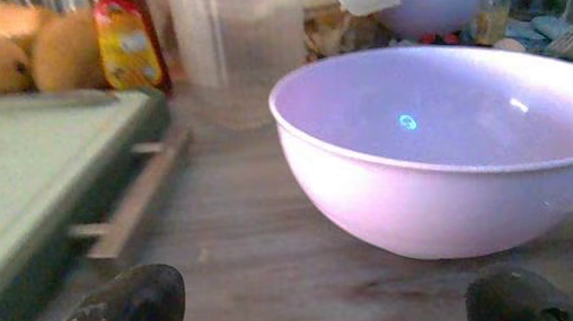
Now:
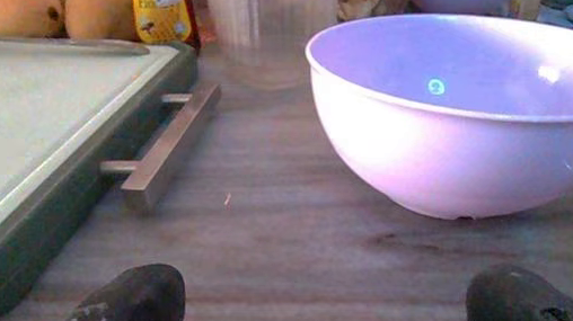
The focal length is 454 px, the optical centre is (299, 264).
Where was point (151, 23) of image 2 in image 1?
[120, 68]
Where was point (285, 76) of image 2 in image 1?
[257, 113]
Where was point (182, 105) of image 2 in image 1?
[152, 155]
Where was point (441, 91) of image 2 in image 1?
[413, 127]
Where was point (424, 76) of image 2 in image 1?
[394, 112]
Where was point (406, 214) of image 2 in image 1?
[388, 257]
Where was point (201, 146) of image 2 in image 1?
[174, 198]
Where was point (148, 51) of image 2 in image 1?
[116, 99]
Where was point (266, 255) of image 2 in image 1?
[245, 316]
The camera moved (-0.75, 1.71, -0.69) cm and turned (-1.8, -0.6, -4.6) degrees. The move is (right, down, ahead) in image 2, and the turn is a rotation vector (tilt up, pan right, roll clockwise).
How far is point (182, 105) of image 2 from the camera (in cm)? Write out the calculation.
Same point in image 1: (152, 155)
Lens distortion: small
Without the rotation = (152, 155) rotated by (1.8, 0.6, 4.6) degrees = (166, 129)
Disparity in y = 129 − 105 = 24 px
Pixels from centre = 129 − 264 = -135 px
Depth = (focal length × move down − pixels from centre × move ahead) ÷ disparity = (454 × 1.71 − (-135) × (-0.69)) ÷ 24 = (776.34 − 93.15) ÷ 24 = 683.19 ÷ 24 = 28.5 cm
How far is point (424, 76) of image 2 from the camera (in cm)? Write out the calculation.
Same point in image 1: (394, 112)
Lens distortion: small
Without the rotation = (394, 112) rotated by (1.8, 0.6, 4.6) degrees = (413, 104)
Disparity in y = 104 − 76 = 28 px
Pixels from centre = 104 − 264 = -160 px
Depth = (focal length × move down − pixels from centre × move ahead) ÷ disparity = (454 × 1.71 − (-160) × (-0.69)) ÷ 28 = (776.34 − 110.4) ÷ 28 = 665.94 ÷ 28 = 23.8 cm
